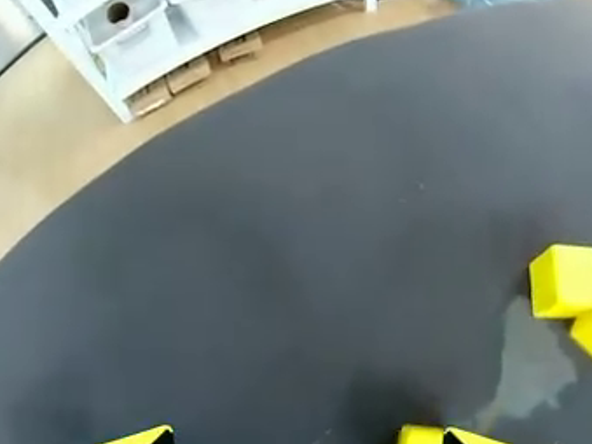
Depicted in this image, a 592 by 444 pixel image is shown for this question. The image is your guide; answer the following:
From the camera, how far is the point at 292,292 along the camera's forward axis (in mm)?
194

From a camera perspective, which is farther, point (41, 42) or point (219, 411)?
point (41, 42)

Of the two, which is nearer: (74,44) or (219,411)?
(219,411)

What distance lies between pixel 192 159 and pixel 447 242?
0.563ft

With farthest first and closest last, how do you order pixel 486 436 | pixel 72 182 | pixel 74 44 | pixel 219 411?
1. pixel 72 182
2. pixel 74 44
3. pixel 219 411
4. pixel 486 436

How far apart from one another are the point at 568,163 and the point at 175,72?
146.3 cm

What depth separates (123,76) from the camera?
1.186 meters

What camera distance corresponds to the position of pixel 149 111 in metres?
1.352

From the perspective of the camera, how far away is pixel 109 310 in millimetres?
209

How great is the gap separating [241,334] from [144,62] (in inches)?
51.97

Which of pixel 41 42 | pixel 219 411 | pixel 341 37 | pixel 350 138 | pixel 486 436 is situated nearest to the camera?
pixel 486 436

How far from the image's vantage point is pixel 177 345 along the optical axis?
7.55 inches

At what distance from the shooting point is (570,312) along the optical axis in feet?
0.495

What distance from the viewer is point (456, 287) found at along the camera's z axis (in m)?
0.181

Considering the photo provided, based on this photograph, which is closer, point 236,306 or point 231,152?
point 236,306

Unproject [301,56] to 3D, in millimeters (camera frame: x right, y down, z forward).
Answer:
(16, -661, 1358)

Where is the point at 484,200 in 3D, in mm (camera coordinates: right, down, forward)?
(112, -17, 200)

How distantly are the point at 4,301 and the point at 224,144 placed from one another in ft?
0.729

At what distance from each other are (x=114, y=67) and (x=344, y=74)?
3.934 feet

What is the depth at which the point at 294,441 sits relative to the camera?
0.526 feet

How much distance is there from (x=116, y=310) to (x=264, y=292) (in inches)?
3.88

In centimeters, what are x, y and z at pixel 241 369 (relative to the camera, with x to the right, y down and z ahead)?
(-2.9, 7.7, 18.0)

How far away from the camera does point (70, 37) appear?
0.930 m
